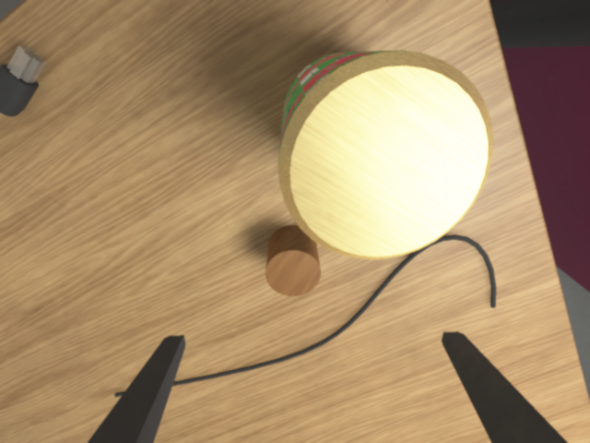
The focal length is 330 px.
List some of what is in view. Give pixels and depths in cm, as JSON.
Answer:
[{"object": "plug", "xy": [19, 80], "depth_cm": 18.5}, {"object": "cylinder", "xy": [292, 262], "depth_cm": 21.7}, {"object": "can", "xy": [382, 151], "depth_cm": 10.9}]

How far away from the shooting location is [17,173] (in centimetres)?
22.3

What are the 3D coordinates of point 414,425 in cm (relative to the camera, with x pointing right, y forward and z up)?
(12.8, 35.6, -21.9)

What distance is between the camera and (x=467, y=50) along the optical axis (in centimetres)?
19.4

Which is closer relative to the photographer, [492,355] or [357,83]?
[357,83]

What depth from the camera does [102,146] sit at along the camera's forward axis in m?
0.216

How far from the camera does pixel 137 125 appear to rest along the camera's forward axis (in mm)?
210

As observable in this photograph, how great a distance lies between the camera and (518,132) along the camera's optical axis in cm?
21.7

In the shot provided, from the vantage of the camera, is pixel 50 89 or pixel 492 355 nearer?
pixel 50 89

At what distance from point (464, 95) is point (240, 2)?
0.141m

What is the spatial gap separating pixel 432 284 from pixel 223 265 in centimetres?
16.9

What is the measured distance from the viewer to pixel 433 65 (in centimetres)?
9.9

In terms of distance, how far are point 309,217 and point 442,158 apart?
0.049 meters

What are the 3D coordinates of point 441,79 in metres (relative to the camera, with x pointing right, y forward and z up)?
(0.044, 0.099, 0.042)

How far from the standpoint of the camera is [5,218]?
0.779ft

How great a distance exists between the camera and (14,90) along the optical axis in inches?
7.36

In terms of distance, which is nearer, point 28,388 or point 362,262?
point 362,262

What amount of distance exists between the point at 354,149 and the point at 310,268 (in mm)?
124
